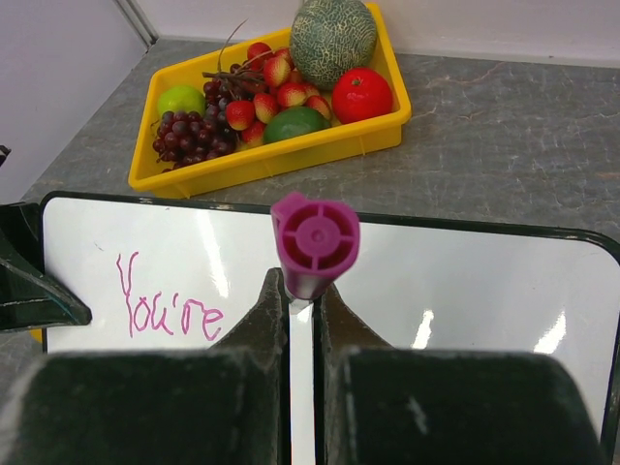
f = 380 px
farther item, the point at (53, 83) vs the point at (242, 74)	the point at (53, 83)
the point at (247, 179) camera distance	51 centimeters
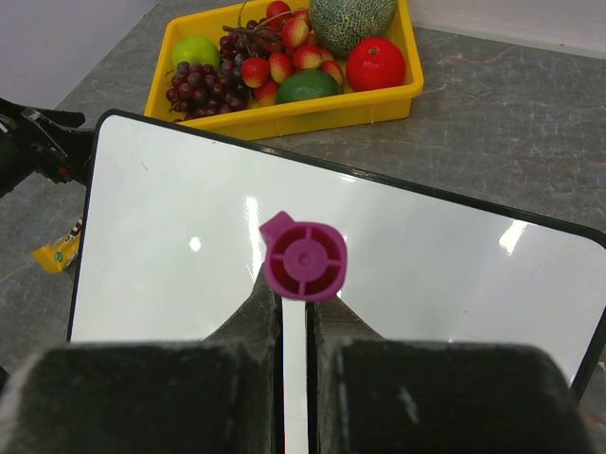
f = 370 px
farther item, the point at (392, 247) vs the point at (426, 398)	the point at (392, 247)
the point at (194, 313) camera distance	31 centimeters
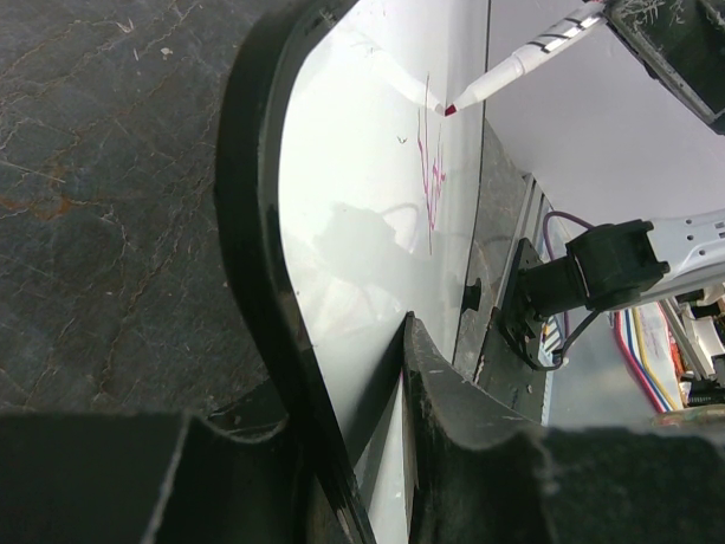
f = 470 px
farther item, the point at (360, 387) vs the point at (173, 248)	the point at (173, 248)
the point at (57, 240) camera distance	21 centimeters
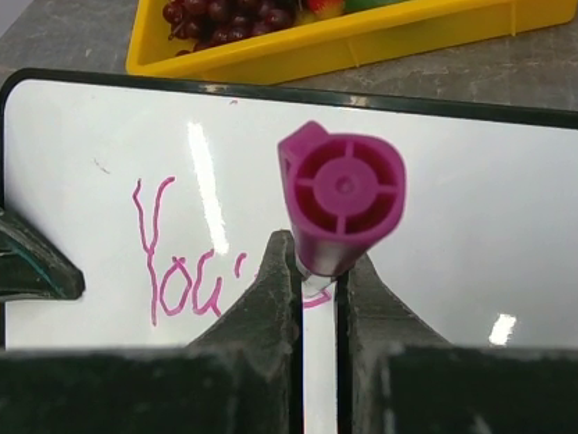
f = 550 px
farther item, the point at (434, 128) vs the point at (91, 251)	the point at (91, 251)
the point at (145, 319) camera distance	26 centimeters
